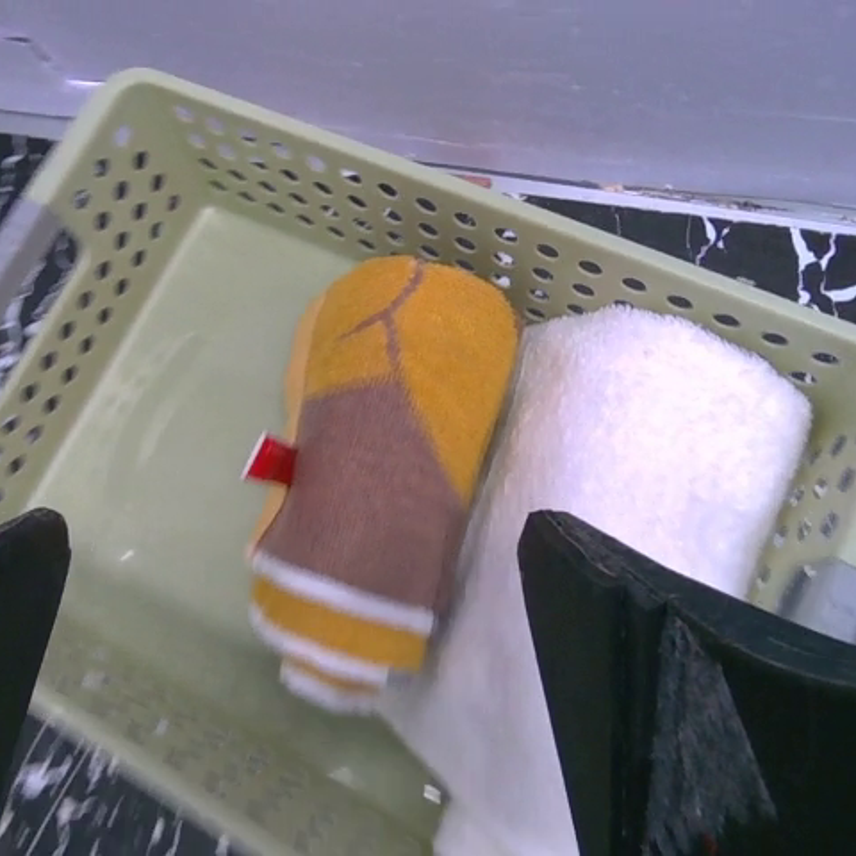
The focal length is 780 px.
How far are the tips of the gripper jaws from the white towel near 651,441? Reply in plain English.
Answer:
14.1 cm.
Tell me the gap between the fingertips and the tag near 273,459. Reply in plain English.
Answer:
The gap is 11.0 cm.
